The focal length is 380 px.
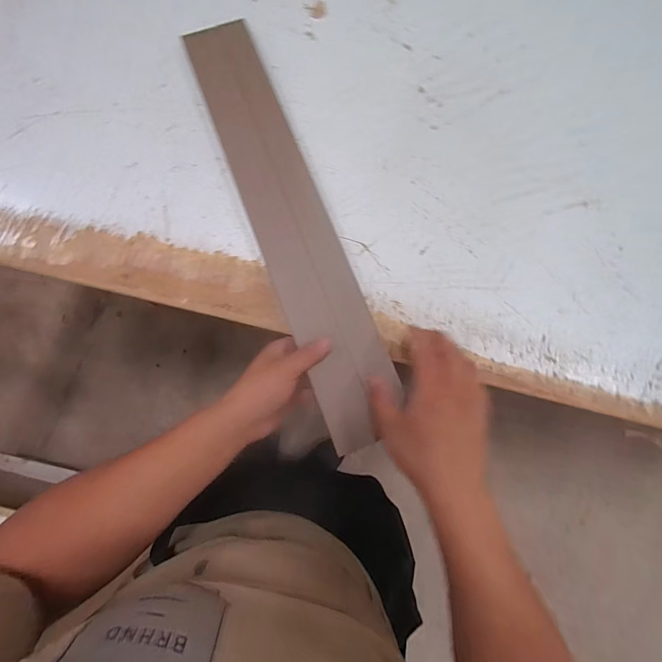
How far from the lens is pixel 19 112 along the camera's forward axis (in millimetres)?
447

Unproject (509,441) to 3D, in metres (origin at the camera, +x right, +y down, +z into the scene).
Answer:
(0.539, 0.329, 1.239)

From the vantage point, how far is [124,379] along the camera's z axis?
3.990 feet

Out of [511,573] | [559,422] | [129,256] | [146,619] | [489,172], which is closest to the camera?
[146,619]

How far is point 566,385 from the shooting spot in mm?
442

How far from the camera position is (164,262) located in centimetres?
42.3

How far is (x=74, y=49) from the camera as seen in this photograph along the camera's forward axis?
1.545 ft

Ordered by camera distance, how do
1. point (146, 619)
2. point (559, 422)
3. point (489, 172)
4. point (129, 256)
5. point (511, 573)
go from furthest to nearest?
point (559, 422)
point (489, 172)
point (129, 256)
point (511, 573)
point (146, 619)

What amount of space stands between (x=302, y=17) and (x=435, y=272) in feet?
1.333

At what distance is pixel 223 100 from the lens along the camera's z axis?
44.8 centimetres

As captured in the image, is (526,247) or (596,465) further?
(596,465)

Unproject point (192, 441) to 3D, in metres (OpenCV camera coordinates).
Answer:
(-0.125, 0.097, 0.341)

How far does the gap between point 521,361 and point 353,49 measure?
0.452 meters

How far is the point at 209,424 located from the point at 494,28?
2.079ft

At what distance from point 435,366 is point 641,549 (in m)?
1.420

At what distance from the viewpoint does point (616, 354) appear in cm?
45.1

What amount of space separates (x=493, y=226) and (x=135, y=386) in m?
1.175

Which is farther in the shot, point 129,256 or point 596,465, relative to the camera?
point 596,465

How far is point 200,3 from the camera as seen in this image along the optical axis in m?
0.484

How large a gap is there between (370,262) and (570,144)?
0.314 meters

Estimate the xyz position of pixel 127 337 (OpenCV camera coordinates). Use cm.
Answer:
(-66.2, 1.9, 119.4)

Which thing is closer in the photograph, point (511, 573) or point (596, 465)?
point (511, 573)

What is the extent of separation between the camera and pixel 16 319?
4.188 ft
